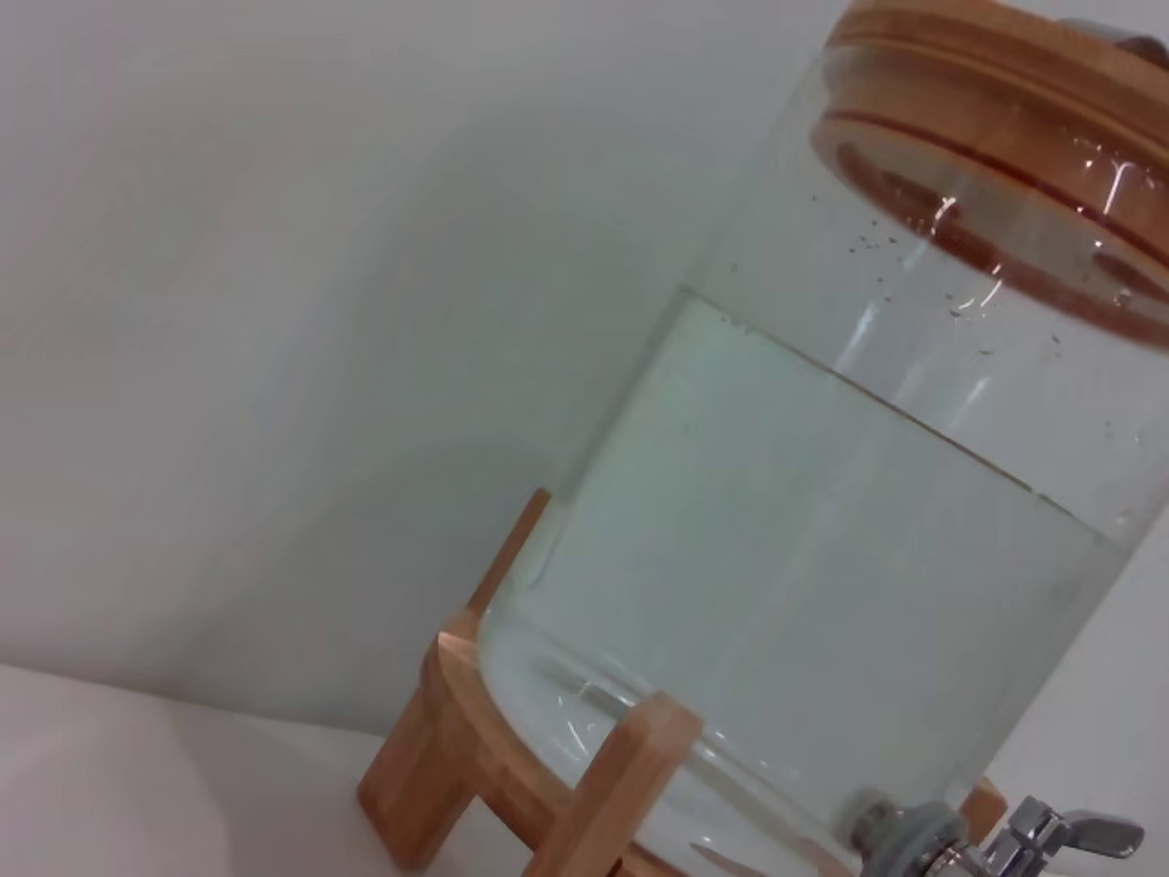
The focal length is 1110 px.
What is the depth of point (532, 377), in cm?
43.1
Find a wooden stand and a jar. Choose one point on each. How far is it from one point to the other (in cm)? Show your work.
Wooden stand: pixel (452, 750), depth ~ 29.4 cm
Jar: pixel (874, 474), depth ~ 27.0 cm
Offset in the image plane ~ 12.8 cm
Depth offset = 29.4 - 27.0 = 2.4 cm
Straight-line distance = sqrt(offset in the image plane**2 + depth offset**2) = sqrt(12.8**2 + 2.4**2) = 13.0 cm
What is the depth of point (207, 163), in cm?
35.3
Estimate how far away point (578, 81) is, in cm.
39.1
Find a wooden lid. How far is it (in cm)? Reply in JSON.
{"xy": [1009, 132], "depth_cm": 25.5}
